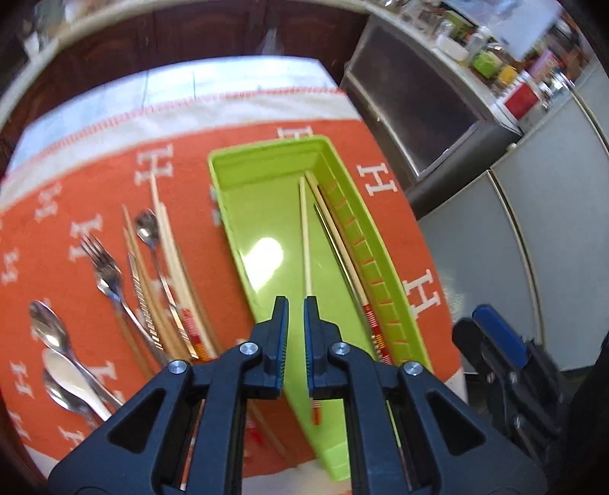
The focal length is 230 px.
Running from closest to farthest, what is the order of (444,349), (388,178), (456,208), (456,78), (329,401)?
1. (329,401)
2. (444,349)
3. (388,178)
4. (456,78)
5. (456,208)

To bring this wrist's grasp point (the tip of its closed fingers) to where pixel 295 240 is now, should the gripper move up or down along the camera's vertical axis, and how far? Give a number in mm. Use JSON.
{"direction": "up", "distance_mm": 33}

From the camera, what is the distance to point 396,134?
0.657 meters

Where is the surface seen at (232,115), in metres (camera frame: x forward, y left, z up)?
(0.263, 0.085, 0.159)

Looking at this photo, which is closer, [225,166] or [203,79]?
[225,166]

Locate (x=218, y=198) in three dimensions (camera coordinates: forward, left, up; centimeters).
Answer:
(17.0, 6.1, 3.1)

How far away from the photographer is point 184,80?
27.9cm

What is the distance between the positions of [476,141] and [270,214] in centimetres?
54.9

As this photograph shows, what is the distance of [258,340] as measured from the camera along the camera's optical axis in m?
0.085

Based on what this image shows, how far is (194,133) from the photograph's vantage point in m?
0.240

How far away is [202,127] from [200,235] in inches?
5.64

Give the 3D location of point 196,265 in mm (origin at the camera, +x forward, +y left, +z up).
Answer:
(192, 90, -23)

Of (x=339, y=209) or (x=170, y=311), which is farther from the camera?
(x=339, y=209)

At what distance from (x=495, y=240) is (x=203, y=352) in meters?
0.634

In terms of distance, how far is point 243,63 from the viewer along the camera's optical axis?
32.4cm

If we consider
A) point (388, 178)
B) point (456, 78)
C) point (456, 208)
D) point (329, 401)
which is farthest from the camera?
point (456, 208)

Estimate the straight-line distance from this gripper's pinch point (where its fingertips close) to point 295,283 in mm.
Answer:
74

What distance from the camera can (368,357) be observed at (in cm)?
7.4

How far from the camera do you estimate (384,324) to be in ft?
0.659

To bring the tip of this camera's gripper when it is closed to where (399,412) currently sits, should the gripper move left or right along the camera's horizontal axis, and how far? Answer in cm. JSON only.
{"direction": "right", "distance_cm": 3.5}

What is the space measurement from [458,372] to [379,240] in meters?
0.212

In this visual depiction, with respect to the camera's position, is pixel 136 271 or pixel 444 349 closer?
pixel 136 271

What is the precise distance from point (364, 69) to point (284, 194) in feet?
2.570

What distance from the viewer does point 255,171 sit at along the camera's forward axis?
21.9 centimetres

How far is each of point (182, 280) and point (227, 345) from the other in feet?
0.219

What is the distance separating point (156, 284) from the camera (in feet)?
0.580

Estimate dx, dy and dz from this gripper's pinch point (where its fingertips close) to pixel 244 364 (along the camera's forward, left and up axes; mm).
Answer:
(-61, 18, -8)
